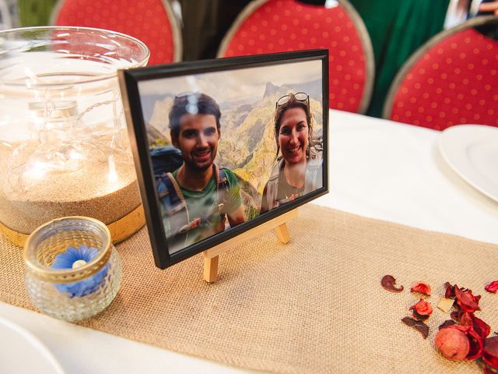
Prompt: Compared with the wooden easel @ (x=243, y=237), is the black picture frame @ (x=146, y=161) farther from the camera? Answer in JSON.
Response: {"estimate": false}

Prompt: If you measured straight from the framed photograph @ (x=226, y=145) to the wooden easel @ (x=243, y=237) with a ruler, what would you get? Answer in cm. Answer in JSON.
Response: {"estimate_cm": 10.2}

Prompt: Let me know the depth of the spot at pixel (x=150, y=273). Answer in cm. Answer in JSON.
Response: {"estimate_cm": 54.6}

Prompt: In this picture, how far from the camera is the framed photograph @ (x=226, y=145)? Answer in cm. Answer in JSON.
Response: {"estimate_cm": 50.3}

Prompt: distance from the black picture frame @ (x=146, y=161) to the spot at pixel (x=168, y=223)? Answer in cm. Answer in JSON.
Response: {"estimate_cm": 6.0}

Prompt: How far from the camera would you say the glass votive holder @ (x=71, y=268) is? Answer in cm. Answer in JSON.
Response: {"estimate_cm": 46.2}

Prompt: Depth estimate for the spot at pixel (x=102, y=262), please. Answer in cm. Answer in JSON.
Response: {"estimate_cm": 46.5}

